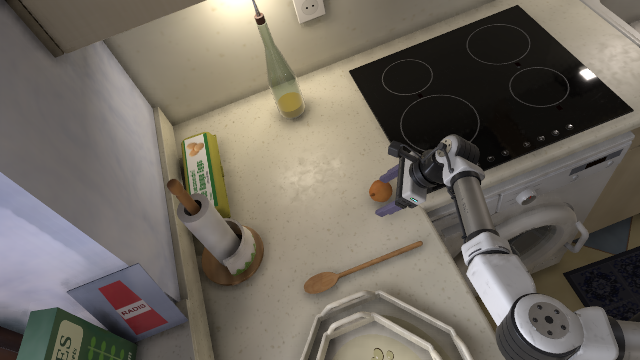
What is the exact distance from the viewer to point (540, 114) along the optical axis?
1190mm

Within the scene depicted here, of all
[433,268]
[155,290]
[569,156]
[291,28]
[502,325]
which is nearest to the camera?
[502,325]

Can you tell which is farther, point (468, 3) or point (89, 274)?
point (468, 3)

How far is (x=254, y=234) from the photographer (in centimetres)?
114.9

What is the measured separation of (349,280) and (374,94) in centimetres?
58.6

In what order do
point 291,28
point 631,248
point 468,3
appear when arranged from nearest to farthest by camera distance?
1. point 291,28
2. point 468,3
3. point 631,248

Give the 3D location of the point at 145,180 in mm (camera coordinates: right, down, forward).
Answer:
(-419, 1, 1074)

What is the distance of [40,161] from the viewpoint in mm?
671

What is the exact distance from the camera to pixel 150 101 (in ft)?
4.44

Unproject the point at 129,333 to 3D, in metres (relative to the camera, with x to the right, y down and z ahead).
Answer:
(-0.392, 0.316, 0.921)

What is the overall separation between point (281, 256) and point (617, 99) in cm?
96.2

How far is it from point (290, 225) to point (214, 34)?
0.58m

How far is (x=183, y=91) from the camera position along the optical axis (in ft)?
4.48

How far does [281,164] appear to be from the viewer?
1.28 metres

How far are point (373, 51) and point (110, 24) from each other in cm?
85.7

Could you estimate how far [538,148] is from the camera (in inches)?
44.66

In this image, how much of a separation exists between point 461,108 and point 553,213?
41.3 cm

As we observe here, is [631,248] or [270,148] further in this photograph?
[631,248]

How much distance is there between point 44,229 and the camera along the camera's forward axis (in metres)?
0.68

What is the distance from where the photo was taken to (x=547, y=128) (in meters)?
1.16

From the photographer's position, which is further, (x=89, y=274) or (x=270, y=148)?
(x=270, y=148)

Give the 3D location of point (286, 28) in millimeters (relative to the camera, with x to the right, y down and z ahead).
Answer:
(-98, -444, 1312)

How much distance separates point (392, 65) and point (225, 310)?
34.46 inches
